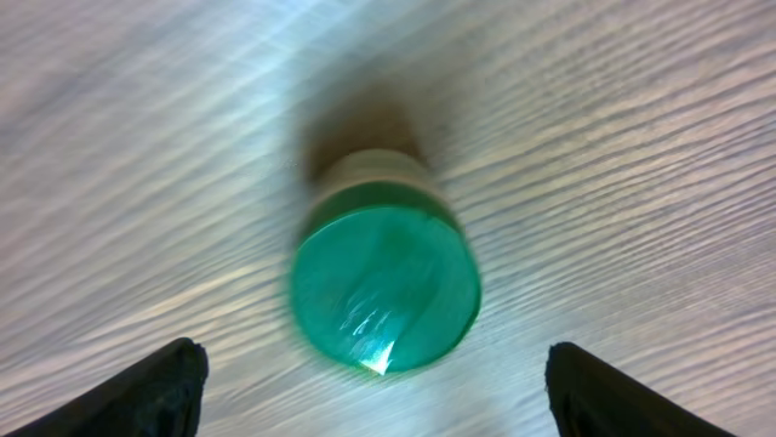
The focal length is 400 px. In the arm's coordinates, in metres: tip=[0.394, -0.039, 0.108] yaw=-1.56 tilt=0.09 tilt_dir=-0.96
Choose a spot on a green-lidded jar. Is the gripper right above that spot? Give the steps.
Green-lidded jar: at (386, 277)
Going straight down, the gripper lands at: (376, 284)
Offset right in the picture ≈ 0.003 m
Offset up in the picture ≈ 0.003 m
Picture right, in the arm's axes = (cos(yaw), sin(yaw)) = (cos(-1.56), sin(-1.56)) = (0.011, -1.000)
Picture up, in the arm's axes = (-sin(yaw), cos(yaw)) = (1.000, 0.011)
Move = offset right × picture right + offset up × picture up = 0.003 × (0.011, -1.000) + 0.003 × (1.000, 0.011) = (0.003, -0.003) m
New position = tip + move = (0.394, -0.039) + (0.003, -0.003) = (0.397, -0.042) m
Length of the move = √(0.003² + (-0.003)²) = 0.004 m
Lined up (within 0.02 m)? 0.004 < 0.02, so yes
